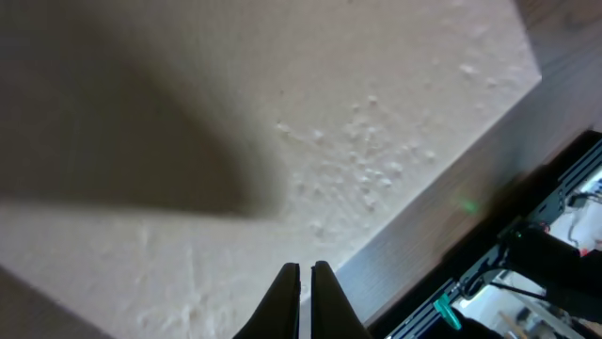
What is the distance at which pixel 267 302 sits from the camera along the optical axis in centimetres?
6.8

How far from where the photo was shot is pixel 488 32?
12.4 centimetres

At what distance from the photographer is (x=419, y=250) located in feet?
1.221

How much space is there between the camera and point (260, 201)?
0.110 meters

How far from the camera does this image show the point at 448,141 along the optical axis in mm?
131

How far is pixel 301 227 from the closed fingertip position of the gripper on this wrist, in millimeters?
25

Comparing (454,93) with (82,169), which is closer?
(82,169)

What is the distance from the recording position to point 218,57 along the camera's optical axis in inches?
3.86

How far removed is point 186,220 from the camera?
10.4cm

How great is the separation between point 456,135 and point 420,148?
19 mm

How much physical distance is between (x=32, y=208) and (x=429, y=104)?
141 millimetres

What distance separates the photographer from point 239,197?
108 mm

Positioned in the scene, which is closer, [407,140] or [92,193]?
[92,193]

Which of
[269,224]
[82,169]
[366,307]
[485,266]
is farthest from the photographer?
[485,266]

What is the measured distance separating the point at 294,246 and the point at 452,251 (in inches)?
14.26

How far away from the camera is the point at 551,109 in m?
0.378

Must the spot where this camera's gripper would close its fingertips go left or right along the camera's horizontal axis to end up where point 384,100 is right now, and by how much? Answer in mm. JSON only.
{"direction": "right", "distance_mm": 32}

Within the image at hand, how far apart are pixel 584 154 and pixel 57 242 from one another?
0.572 meters

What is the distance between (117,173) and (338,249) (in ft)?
0.277

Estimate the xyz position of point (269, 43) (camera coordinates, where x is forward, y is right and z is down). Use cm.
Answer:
(10.2, -1.1, -4.2)

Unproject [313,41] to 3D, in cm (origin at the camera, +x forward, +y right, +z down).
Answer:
(10.6, 0.3, -4.4)

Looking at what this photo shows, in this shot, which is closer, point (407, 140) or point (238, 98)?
point (238, 98)

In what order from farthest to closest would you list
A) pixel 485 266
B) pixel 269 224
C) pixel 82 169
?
pixel 485 266
pixel 269 224
pixel 82 169

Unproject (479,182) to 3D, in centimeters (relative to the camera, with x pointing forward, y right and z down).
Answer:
(37.2, 21.5, 1.5)

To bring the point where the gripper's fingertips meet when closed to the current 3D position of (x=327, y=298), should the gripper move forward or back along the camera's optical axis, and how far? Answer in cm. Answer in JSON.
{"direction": "back", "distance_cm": 2.6}

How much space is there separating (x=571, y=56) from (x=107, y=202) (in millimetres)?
477

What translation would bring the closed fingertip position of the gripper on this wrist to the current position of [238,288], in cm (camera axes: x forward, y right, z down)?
(1.9, -2.4, 1.1)
